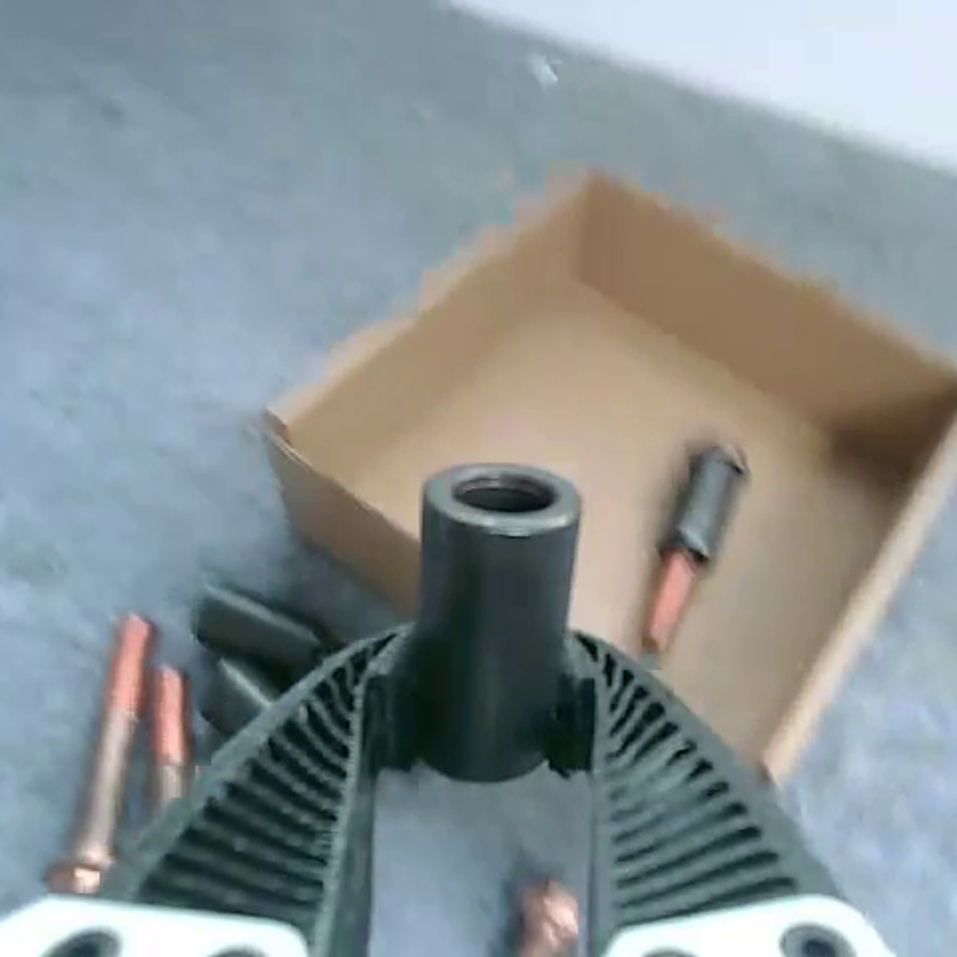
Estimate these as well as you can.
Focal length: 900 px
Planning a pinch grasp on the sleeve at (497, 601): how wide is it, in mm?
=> 19 millimeters
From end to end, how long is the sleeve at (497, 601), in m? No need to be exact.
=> 0.04 meters
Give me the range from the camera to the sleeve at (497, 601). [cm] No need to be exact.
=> 10 centimeters
